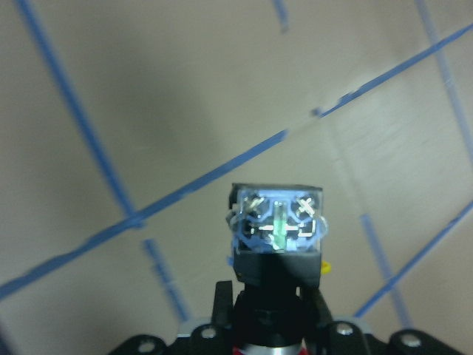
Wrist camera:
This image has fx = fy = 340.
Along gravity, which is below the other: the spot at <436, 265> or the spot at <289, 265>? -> spot at <436, 265>
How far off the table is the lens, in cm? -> 32.0
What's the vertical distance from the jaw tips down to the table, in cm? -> 17.8
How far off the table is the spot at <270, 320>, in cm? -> 20.6
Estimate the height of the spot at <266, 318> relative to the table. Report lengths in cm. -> 20.6
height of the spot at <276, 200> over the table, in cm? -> 20.5
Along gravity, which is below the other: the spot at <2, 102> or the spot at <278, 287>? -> spot at <2, 102>
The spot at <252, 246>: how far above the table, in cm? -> 20.2
